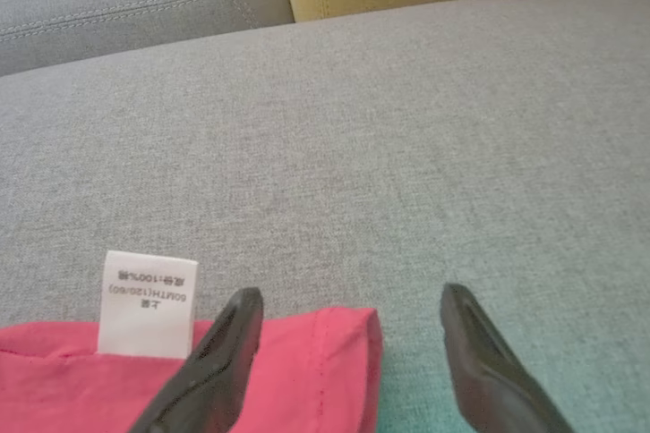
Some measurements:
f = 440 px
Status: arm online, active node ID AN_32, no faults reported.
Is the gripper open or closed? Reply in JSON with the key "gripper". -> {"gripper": "open"}
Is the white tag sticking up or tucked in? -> Sticking up
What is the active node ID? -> The active node ID is AN_32.
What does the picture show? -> A gripper's two dark fingers are over a pinkish-red piece of fabric with a white printed tag, lying on a grey woven surface.
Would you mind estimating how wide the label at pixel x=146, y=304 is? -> 3 cm
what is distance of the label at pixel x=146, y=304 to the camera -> 13 cm
